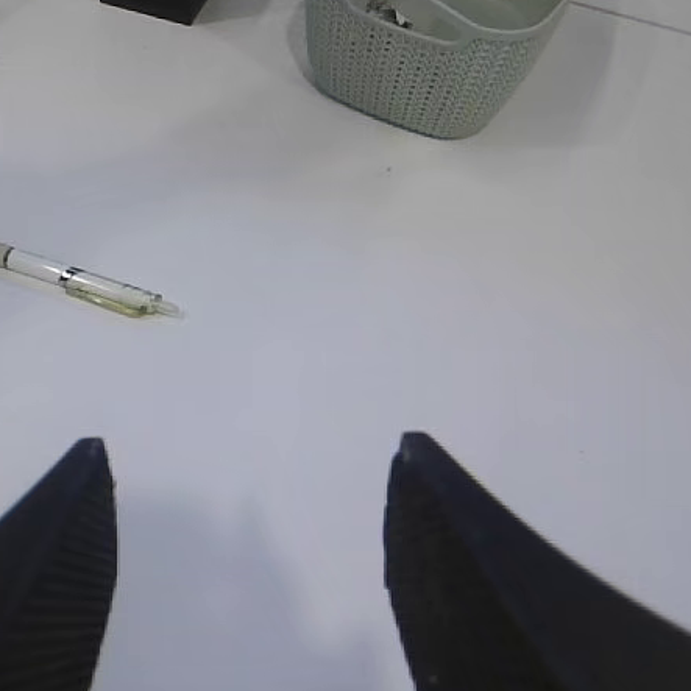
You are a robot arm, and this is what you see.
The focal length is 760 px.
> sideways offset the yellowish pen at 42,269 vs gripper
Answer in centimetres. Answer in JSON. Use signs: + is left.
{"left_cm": 10.3}
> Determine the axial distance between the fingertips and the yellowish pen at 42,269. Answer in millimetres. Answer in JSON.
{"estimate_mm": 278}
